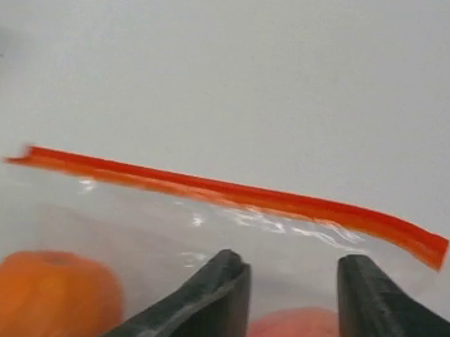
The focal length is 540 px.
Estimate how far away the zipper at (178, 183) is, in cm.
41.5
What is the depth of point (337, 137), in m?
0.413
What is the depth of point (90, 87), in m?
0.459
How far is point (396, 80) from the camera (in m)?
0.437
